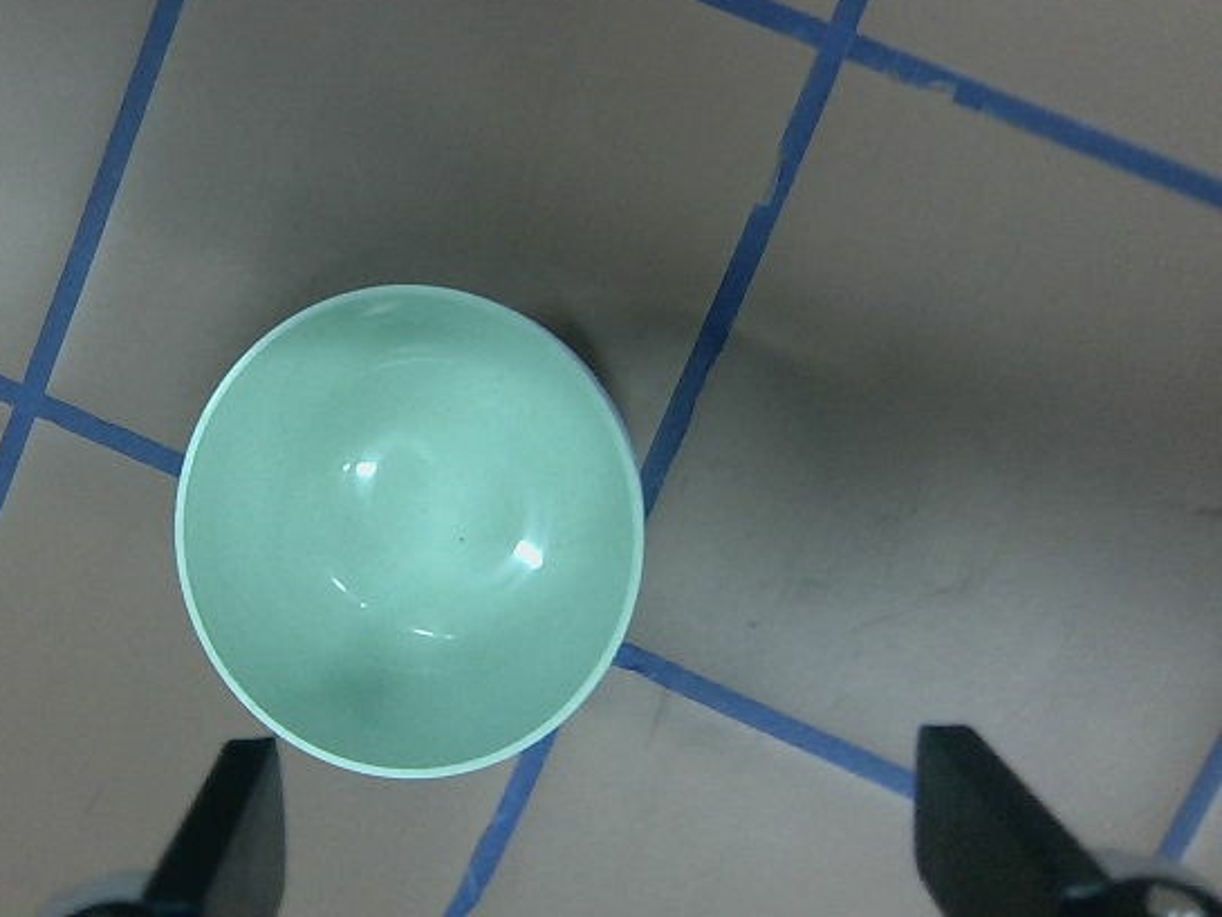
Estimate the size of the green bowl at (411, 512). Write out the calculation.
Actual size ≈ 15.5 cm
Edges: (409, 288), (409, 776)
Size in the image = 776 - 288 = 488 px
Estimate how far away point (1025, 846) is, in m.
0.114
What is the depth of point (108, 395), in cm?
41.0
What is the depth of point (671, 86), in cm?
38.4
